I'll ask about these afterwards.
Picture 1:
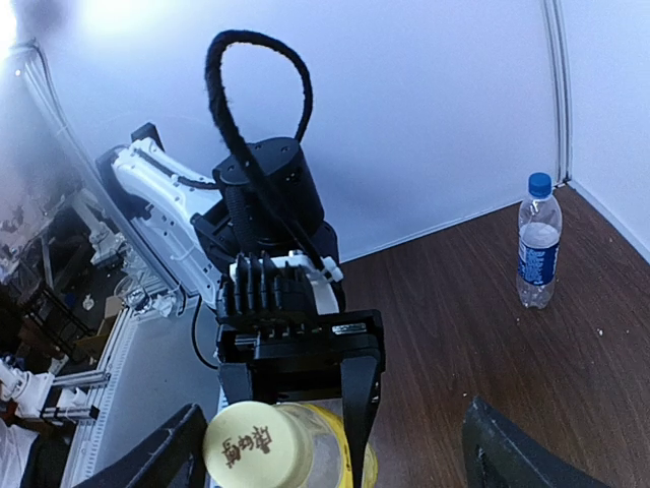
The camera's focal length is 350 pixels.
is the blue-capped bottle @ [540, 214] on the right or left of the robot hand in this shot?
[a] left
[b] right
b
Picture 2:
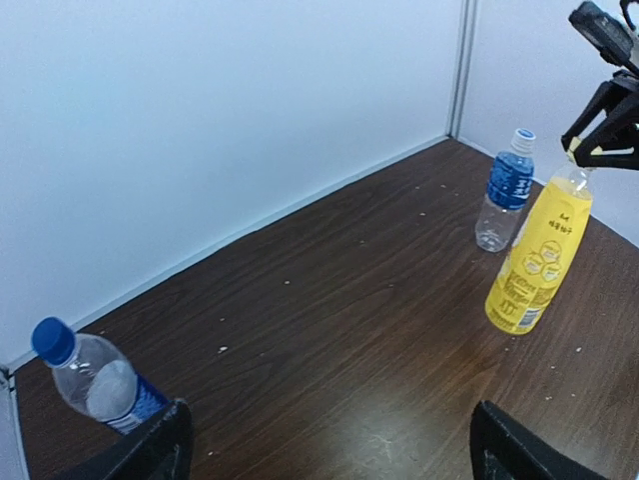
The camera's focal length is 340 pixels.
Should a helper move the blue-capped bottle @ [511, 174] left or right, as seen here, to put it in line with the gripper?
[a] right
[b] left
b
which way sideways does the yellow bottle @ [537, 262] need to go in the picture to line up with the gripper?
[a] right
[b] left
b
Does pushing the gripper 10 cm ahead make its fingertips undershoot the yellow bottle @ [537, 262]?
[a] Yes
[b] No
a
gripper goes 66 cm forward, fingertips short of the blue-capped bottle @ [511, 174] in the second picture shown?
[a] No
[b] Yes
a
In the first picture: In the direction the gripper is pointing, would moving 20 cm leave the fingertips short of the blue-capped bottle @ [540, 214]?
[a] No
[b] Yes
b
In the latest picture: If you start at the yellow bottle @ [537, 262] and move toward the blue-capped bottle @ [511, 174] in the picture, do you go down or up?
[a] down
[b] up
b
